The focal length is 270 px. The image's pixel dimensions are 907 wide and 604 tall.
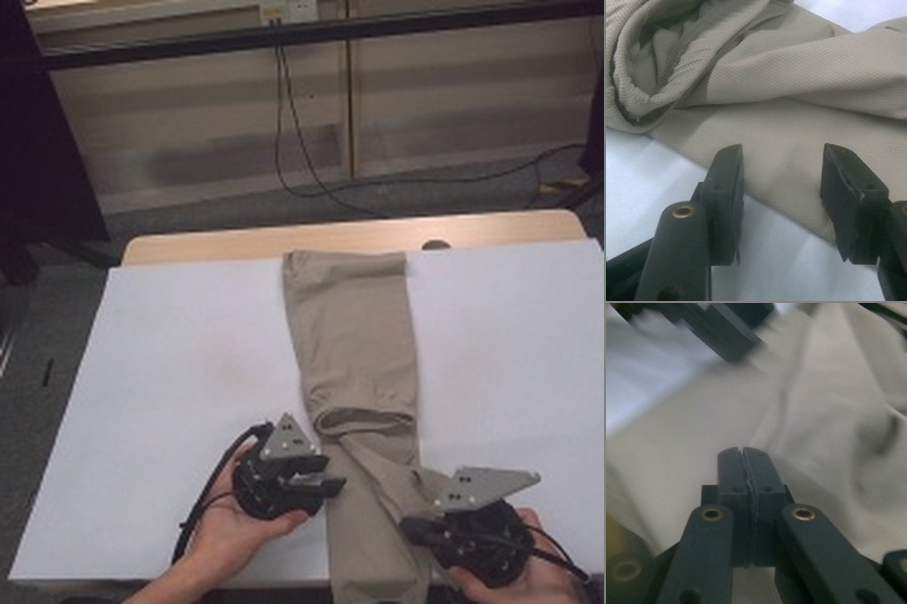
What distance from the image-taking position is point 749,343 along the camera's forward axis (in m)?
0.151

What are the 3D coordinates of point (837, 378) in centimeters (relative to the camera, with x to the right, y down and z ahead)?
(3.6, -3.4, 13.0)

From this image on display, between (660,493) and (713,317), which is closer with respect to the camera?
(660,493)

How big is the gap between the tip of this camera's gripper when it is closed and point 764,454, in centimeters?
1.8

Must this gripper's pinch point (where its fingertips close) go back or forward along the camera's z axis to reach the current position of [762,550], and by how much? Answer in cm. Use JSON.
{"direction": "back", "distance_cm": 3.3}

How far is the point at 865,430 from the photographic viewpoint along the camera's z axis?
0.366 feet

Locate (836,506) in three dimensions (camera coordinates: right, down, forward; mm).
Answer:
(28, 19, 102)

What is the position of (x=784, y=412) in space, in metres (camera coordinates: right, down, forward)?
(0.013, -0.019, 0.131)

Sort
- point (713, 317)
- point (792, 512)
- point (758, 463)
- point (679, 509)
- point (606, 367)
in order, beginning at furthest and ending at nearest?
point (606, 367)
point (713, 317)
point (679, 509)
point (758, 463)
point (792, 512)

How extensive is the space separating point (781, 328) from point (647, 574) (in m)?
0.164

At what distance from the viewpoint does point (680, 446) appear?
13.9cm

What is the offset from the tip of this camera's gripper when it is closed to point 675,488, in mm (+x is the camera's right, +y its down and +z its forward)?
(-29, 10, 9)

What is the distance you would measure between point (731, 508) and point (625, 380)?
0.142m

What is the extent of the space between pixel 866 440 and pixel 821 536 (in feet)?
0.197

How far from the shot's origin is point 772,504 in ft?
0.256

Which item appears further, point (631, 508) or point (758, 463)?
point (631, 508)

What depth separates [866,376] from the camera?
132mm

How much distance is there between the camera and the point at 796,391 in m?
0.132

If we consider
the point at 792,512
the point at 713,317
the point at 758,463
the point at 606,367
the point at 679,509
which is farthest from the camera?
the point at 606,367

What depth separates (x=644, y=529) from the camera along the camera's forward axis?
0.371 feet

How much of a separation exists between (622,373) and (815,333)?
0.413 feet

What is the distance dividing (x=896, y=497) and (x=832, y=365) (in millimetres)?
68

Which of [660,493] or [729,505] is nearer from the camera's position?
[729,505]

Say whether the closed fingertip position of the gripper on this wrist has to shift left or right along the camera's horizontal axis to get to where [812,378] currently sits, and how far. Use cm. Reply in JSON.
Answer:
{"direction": "right", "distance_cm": 3.4}

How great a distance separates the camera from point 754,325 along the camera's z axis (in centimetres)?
16.8

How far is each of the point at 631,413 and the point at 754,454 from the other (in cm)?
10.1

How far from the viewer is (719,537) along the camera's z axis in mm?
60
